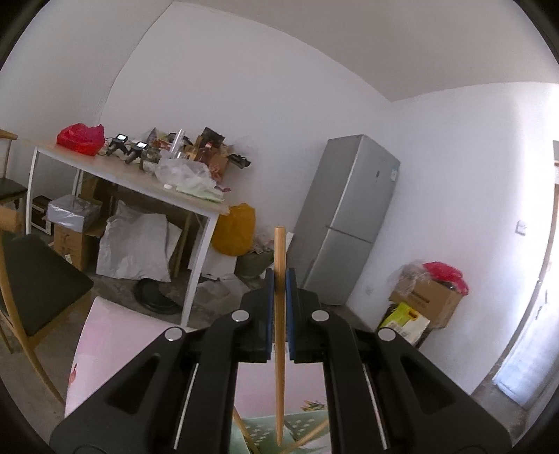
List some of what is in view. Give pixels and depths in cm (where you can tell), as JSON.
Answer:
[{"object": "fridge", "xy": [349, 217], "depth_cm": 178.6}, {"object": "cluttered white table", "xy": [122, 171], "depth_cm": 71.2}, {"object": "mint basket", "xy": [304, 428]}, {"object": "wooden chopstick", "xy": [278, 367]}]

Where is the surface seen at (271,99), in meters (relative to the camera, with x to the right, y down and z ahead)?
(-0.089, -1.253, 1.921)

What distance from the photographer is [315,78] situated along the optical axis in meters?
2.007

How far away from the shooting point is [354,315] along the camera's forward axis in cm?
193.7

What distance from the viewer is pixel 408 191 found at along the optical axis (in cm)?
181.2

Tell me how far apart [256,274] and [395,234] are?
1375 millimetres

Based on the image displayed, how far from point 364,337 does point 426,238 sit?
1878 mm

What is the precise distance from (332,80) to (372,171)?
1.276 meters

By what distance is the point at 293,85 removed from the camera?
76.97 inches

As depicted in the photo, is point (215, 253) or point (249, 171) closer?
point (215, 253)

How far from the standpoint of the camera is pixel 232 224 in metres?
1.616

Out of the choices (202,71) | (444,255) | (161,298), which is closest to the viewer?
(161,298)

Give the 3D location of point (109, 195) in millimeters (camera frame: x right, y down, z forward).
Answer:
(-1415, -225, 1349)

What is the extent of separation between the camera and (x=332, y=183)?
1.883 metres

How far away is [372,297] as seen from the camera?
185.6cm

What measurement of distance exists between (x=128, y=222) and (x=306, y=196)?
1691mm

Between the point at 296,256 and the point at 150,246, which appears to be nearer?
the point at 150,246

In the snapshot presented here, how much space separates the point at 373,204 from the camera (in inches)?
72.66
